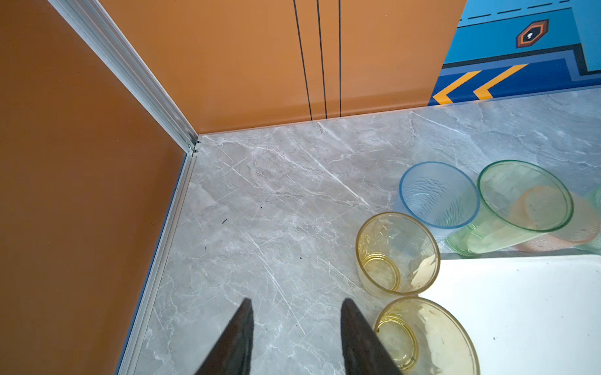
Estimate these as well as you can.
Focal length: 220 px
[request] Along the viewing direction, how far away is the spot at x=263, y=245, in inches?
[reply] About 16.2 inches from the camera.
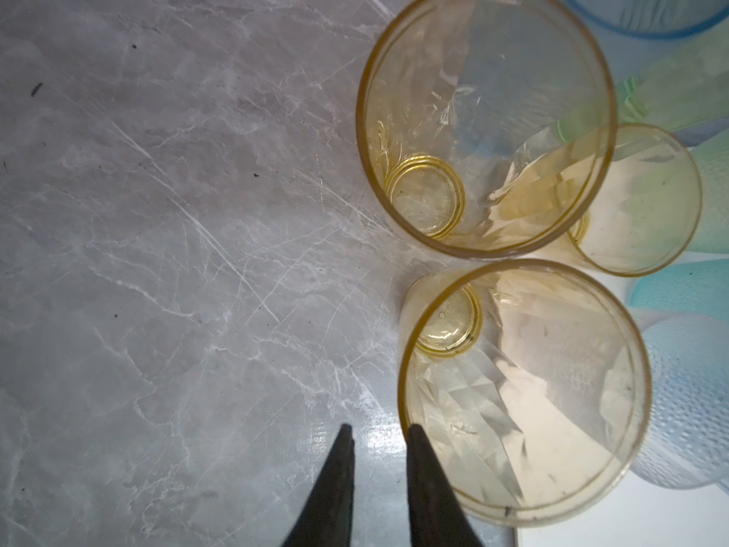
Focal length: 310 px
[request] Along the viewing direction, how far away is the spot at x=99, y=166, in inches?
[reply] About 9.6 inches from the camera.
